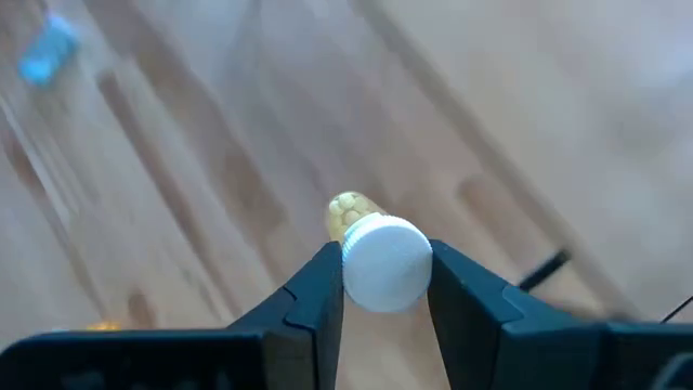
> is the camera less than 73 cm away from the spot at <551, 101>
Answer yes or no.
yes
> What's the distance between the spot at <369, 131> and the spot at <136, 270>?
24.3 cm
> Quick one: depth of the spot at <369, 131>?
32.7 cm
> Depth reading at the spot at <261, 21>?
35.1 cm
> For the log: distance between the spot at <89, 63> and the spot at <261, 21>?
17.7 cm
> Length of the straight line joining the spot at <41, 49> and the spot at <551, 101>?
49.7 cm
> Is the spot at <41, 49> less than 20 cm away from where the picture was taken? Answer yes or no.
no
